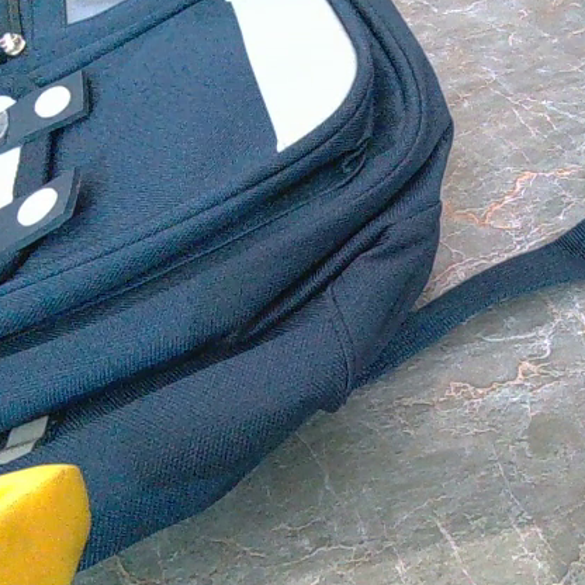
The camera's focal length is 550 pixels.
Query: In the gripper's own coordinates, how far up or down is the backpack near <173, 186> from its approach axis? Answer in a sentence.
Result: The TCP, moving up or down in the gripper's frame to center on the backpack near <173, 186>, needs to go 1.1 in up.
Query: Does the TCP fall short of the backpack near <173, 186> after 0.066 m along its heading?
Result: Yes.
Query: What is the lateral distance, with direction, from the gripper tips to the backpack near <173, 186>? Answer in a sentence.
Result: With respect to the gripper tips, the lateral displacement of the backpack near <173, 186> is 2.2 in to the left.
